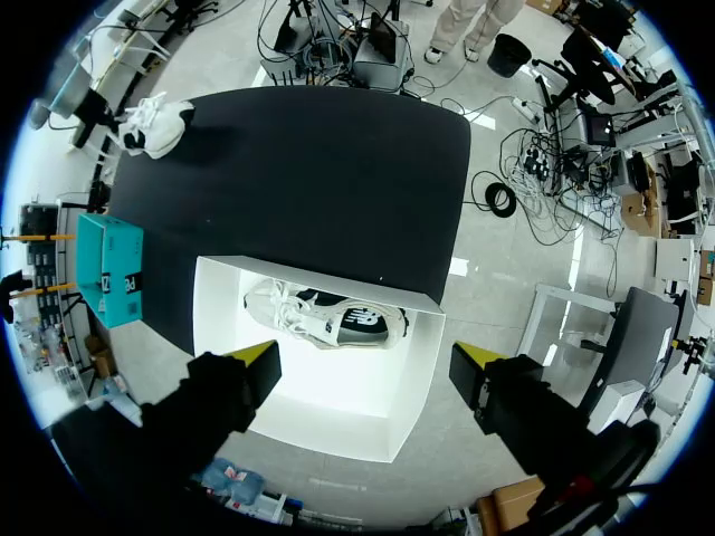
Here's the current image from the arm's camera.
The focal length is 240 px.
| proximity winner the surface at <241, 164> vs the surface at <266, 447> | The surface at <241, 164> |
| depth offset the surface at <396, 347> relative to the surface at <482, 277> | -743mm |
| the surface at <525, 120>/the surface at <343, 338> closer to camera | The surface at <343, 338> |
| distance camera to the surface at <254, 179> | 432mm |
